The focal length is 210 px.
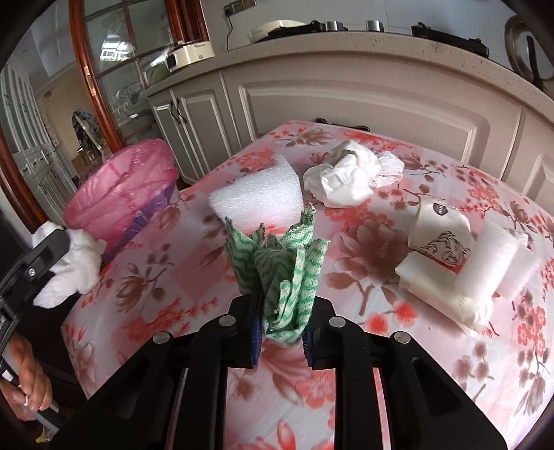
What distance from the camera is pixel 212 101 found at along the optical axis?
24.18 inches

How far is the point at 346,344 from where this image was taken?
0.211 feet

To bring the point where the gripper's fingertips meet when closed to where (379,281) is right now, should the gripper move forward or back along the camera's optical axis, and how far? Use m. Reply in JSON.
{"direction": "forward", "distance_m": 0.034}

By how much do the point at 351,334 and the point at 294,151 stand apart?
1.043 feet

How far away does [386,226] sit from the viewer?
20.1cm

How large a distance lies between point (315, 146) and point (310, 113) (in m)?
0.164

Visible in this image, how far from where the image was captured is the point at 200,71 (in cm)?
50.3

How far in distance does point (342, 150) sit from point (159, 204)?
0.889 feet

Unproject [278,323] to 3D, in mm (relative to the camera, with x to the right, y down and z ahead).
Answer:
(0, 36, 76)

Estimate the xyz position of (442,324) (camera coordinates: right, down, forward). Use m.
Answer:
(0.133, 0.077, 0.123)

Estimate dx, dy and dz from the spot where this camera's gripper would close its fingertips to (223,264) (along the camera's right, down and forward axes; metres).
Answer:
(-0.056, -0.001, 0.077)

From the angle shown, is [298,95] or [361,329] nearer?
[361,329]

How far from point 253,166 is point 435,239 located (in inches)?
10.76

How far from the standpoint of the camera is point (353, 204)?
20.7cm

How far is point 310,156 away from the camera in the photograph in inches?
12.51

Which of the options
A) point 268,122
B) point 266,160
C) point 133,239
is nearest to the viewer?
point 133,239

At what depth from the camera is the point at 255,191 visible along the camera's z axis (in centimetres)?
19.2

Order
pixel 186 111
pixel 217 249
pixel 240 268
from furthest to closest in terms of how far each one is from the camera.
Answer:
pixel 186 111, pixel 217 249, pixel 240 268

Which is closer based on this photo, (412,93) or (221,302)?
(221,302)

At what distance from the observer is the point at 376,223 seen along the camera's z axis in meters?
0.206

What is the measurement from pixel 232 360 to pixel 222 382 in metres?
0.012

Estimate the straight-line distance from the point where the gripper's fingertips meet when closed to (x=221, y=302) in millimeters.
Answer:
77

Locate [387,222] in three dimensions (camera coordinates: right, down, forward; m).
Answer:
(0.115, -0.007, 0.205)

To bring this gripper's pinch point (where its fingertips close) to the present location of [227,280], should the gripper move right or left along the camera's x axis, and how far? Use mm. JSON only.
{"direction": "left", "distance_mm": 49}

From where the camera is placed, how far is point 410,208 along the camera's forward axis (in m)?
0.212

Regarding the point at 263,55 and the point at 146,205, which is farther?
the point at 263,55

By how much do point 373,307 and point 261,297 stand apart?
0.337 feet
